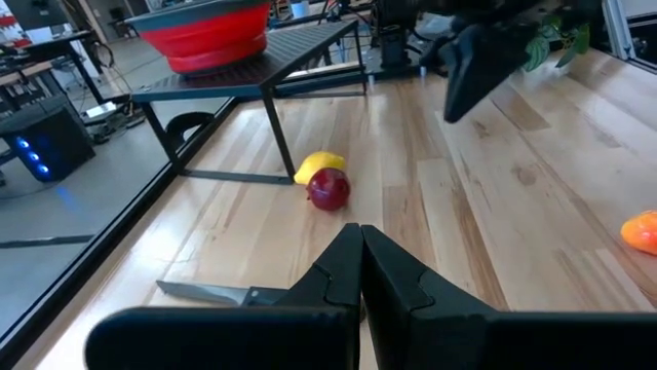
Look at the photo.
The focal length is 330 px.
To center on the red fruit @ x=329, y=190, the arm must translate left.
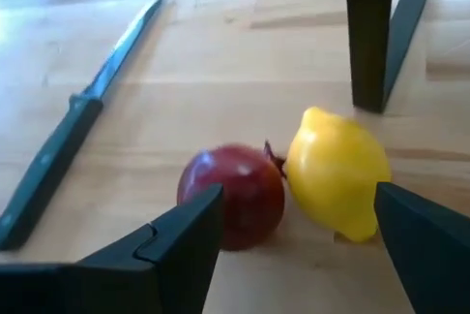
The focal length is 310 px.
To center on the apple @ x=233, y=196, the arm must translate left.
